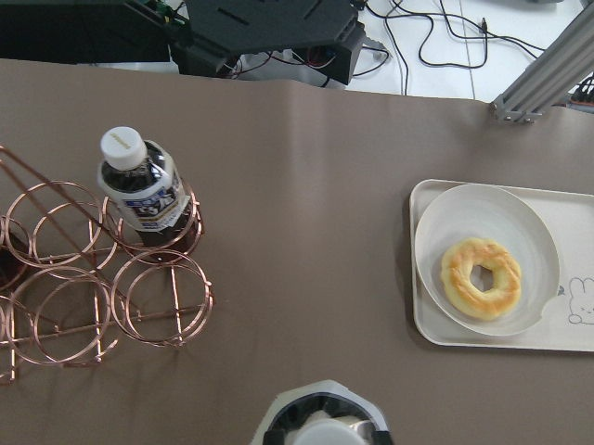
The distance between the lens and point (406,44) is 0.83 meters.
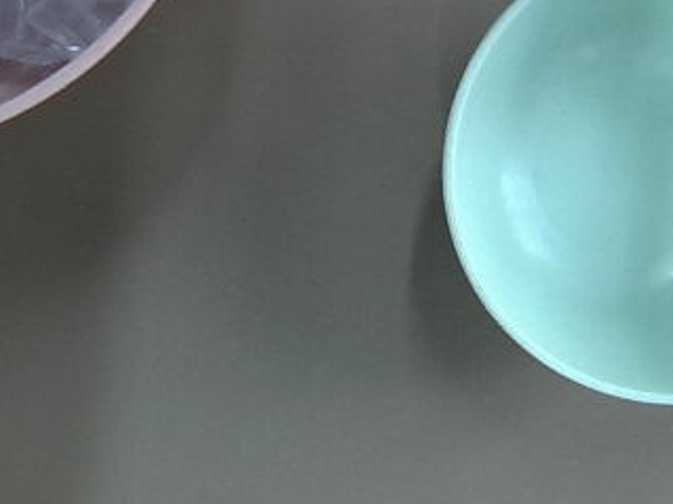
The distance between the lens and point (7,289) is 0.33 meters.
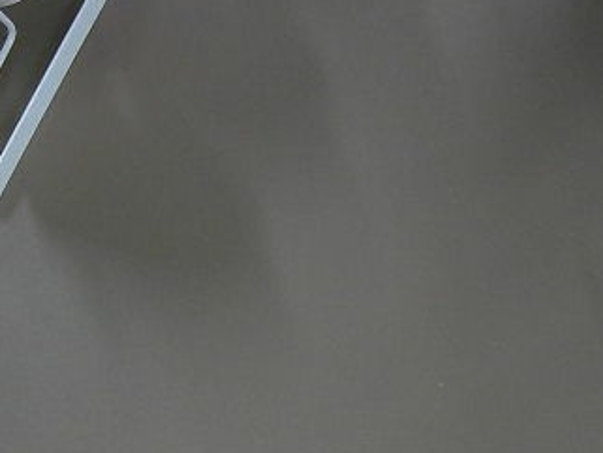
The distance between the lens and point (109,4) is 0.44 meters.
